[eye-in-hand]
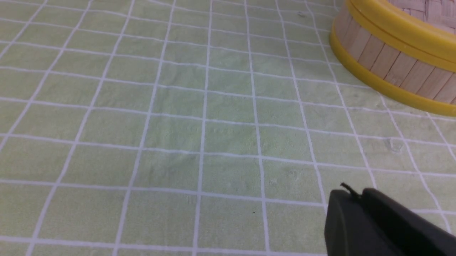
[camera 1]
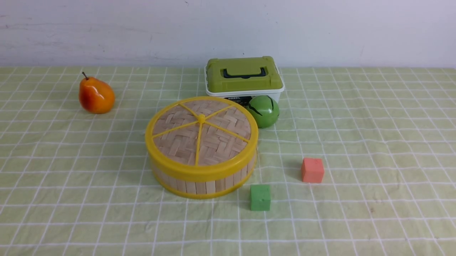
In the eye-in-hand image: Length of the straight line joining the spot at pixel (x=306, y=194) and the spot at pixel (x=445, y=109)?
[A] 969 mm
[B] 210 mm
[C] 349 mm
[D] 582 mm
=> B
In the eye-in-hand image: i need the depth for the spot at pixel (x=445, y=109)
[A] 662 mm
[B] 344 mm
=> B
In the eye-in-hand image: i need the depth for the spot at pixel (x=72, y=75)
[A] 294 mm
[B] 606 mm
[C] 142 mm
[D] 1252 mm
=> A
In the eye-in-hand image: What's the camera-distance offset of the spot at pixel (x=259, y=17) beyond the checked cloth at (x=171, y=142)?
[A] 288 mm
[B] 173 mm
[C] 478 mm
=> B
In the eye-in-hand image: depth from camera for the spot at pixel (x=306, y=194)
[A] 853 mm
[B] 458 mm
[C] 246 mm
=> C
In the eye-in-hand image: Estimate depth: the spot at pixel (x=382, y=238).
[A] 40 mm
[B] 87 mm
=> B
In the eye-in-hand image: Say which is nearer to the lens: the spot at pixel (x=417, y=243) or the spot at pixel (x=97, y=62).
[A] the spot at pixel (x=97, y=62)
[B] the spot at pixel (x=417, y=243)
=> B
